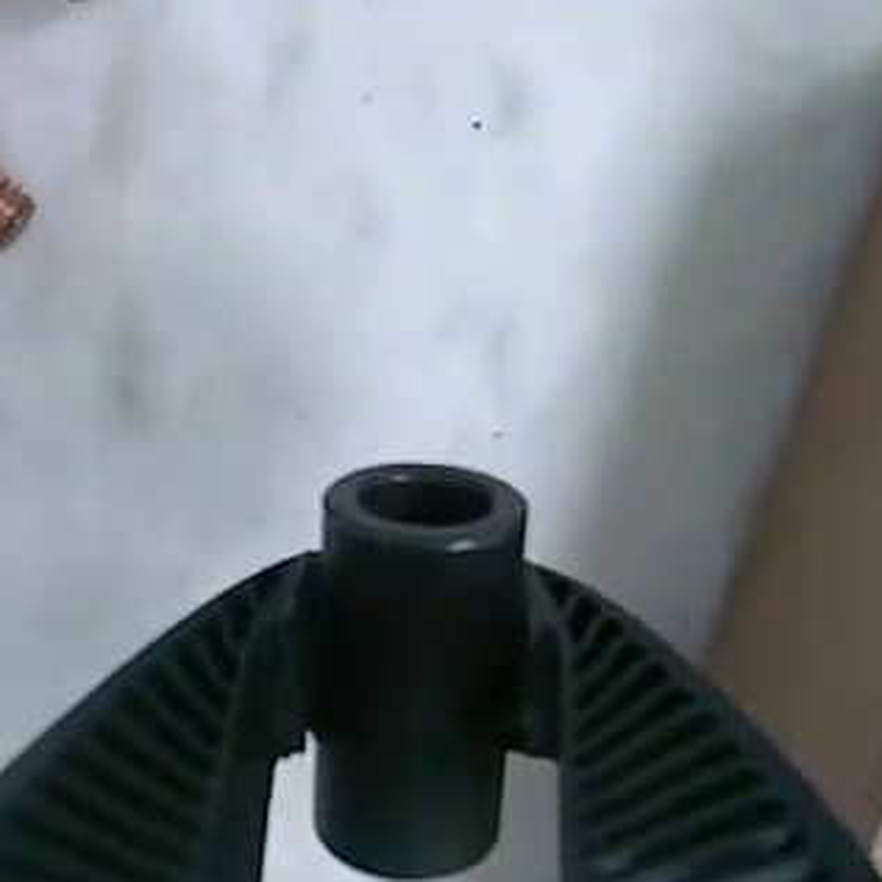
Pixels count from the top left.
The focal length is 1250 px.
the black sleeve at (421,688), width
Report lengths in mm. 21 millimetres
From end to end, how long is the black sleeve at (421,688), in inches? 1.6 inches
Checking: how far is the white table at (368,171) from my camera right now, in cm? 16.8 centimetres
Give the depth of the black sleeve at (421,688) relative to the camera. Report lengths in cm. 11.8 centimetres
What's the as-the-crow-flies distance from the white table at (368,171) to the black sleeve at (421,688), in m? 0.078 metres
